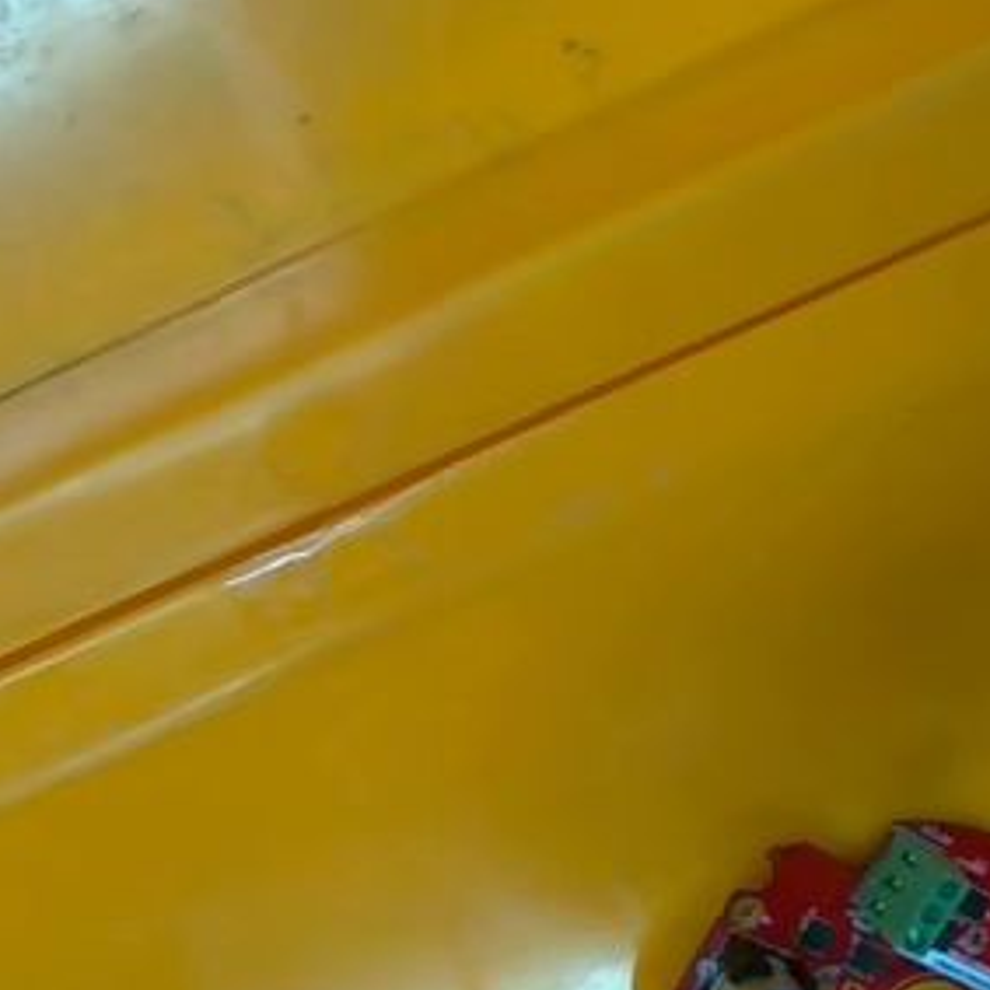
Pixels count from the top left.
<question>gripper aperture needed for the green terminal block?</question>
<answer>1.6 cm</answer>
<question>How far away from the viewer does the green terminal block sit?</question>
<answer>22.7 cm</answer>
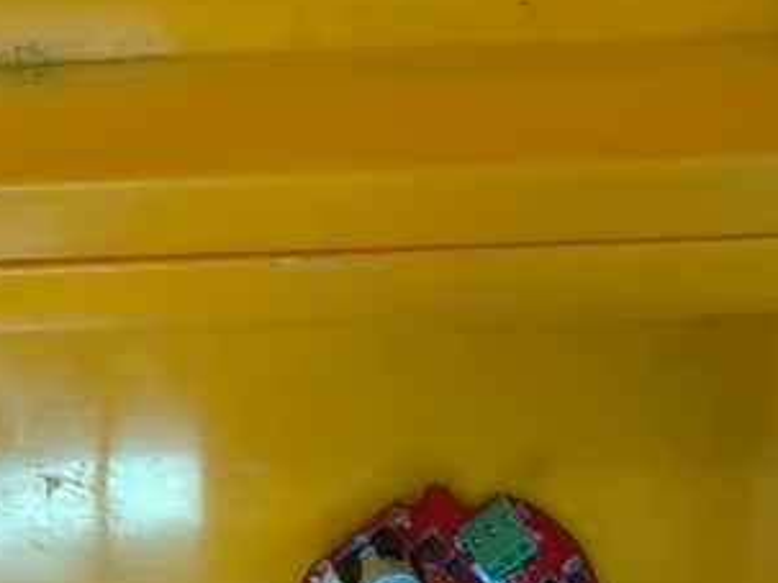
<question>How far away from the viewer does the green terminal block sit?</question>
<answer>27.0 cm</answer>
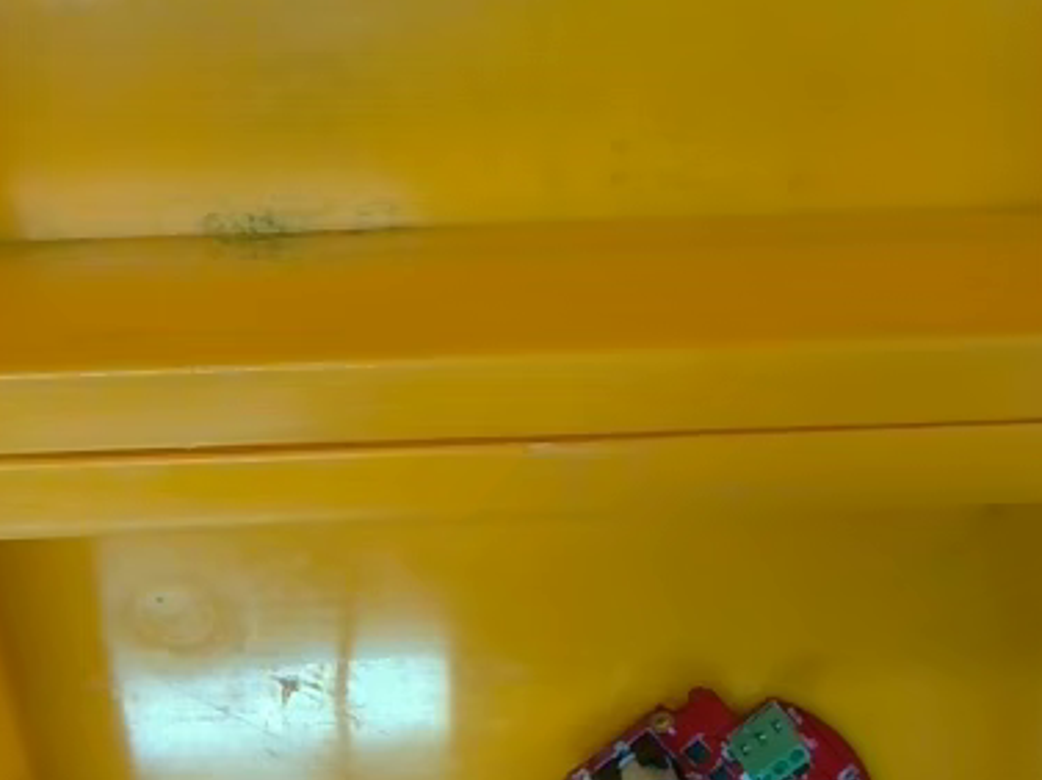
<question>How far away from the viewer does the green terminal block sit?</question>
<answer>27.6 cm</answer>
